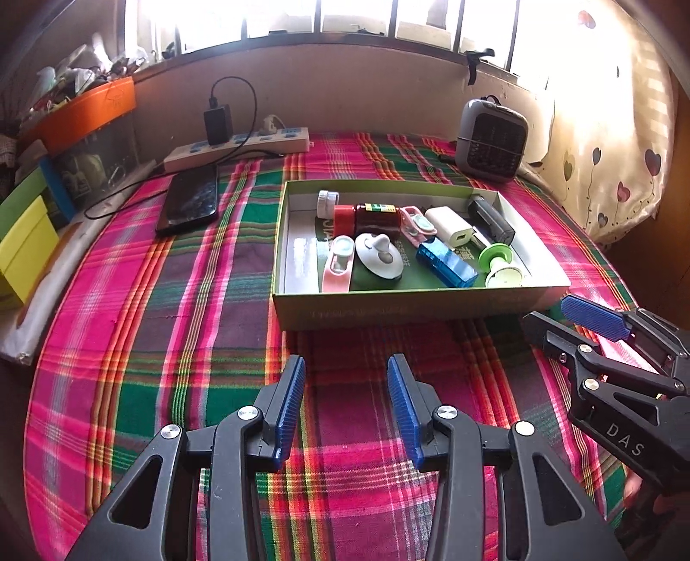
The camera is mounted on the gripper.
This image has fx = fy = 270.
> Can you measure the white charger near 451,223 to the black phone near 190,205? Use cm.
27.8 cm
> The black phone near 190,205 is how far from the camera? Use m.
0.254 m
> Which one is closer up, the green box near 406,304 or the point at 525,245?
the green box near 406,304
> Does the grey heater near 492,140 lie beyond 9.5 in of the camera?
yes
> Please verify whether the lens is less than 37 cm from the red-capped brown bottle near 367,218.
yes
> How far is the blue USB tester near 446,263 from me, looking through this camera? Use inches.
7.8 in
